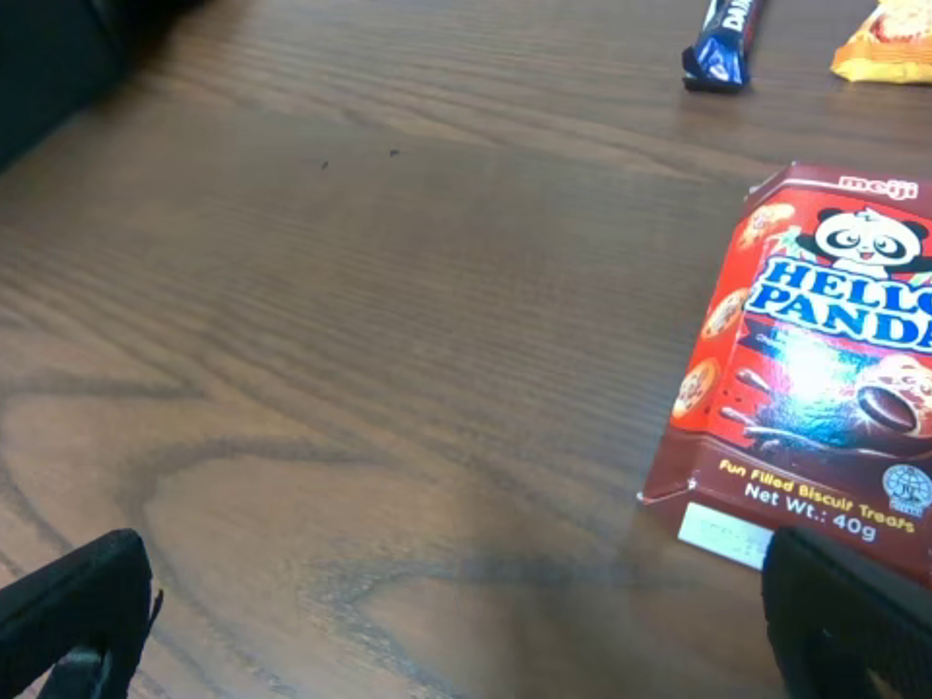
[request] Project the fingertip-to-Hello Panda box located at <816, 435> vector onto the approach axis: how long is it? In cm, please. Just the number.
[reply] 7.1
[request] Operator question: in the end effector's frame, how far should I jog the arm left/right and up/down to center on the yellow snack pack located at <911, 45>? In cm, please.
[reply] right: 21.5, up: 7.8
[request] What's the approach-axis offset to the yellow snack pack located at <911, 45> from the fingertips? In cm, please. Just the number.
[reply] 25.3
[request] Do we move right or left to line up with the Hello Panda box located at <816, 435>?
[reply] right
